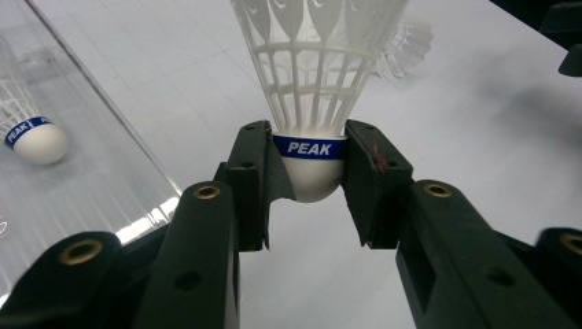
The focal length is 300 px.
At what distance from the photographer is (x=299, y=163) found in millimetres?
89

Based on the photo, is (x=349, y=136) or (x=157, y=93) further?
(x=157, y=93)

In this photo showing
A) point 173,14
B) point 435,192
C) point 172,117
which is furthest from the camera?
point 173,14

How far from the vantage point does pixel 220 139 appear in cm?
23.0

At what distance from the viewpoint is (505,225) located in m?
0.245

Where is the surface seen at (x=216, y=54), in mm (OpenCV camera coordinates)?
(-69, -102, 273)

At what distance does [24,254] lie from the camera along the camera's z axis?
16.6 cm

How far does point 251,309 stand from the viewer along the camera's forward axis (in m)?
0.177

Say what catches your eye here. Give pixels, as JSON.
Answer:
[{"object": "white plastic shuttlecock", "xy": [316, 82]}]

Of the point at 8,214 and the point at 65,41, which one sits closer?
the point at 8,214

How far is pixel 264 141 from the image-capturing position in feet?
0.304

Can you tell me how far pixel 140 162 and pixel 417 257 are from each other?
0.635 ft

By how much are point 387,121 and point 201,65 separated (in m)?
0.176

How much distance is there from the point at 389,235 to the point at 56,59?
0.282 metres

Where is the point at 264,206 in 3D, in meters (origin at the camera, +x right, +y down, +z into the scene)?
(-0.008, 0.012, 0.086)

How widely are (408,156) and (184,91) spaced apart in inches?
7.80

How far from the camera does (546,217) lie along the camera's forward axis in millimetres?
258

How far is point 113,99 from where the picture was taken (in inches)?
9.00
